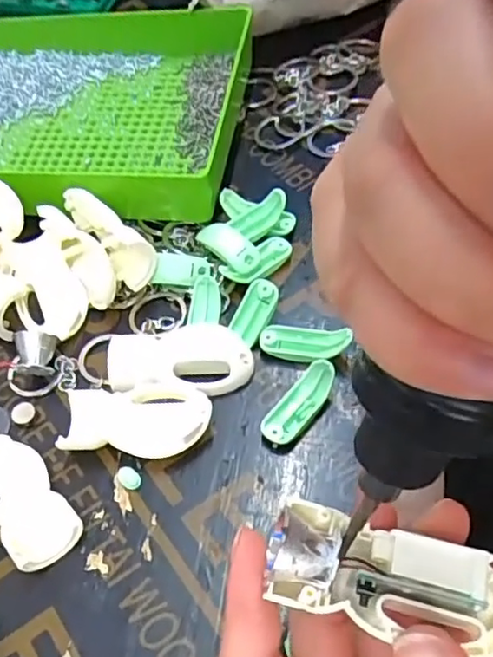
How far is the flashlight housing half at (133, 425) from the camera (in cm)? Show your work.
Edges: (57, 439), (209, 426)
Actual size ≈ 6.8 cm
Size in pixels = √((209 - 57)² + (439 - 426)²) = 153 px
Focal length ≈ 630 px
Distance from the camera = focal length · actual size / size in pixels = 630 · 6.8 / 153 = 28.0 cm
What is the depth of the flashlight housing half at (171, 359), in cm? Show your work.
Edges: (106, 360), (253, 360)
Actual size ≈ 6.8 cm
Size in pixels = 253 - 106 = 147 px
Distance from the camera = focal length · actual size / size in pixels = 630 · 6.8 / 147 = 29.1 cm
